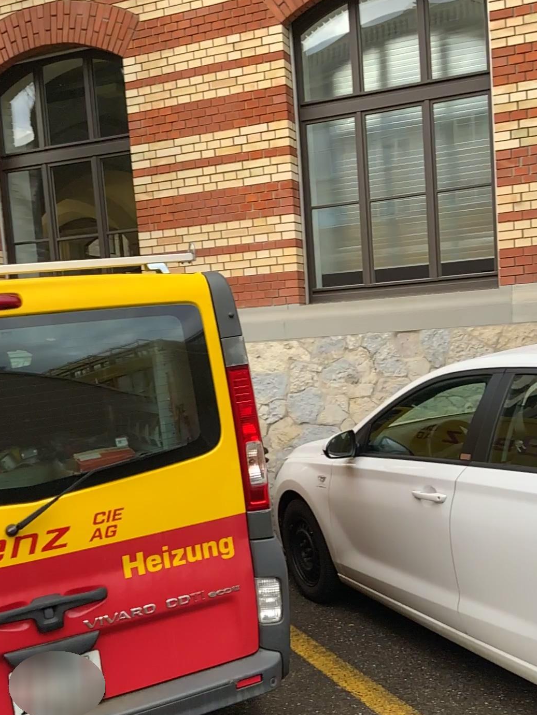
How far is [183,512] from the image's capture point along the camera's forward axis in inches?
116

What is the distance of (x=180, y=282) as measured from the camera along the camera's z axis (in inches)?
120

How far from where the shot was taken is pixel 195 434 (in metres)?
2.98

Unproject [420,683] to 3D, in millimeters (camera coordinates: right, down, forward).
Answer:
(665, 1422, 3535)

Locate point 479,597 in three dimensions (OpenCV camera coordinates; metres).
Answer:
(0.85, 0.97, 3.30)

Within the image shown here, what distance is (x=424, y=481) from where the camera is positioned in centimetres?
359

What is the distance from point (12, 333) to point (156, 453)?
2.08ft

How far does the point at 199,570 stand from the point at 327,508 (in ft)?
4.96

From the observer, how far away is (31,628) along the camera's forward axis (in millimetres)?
2731

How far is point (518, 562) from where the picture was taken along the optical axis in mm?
3030

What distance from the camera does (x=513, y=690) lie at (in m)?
3.36

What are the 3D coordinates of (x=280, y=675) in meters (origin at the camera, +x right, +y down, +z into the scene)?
(0.05, 1.41, 3.61)

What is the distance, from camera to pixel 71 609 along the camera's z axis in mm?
2783

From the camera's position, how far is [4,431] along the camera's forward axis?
2.73 metres

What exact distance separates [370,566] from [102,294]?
2063 millimetres
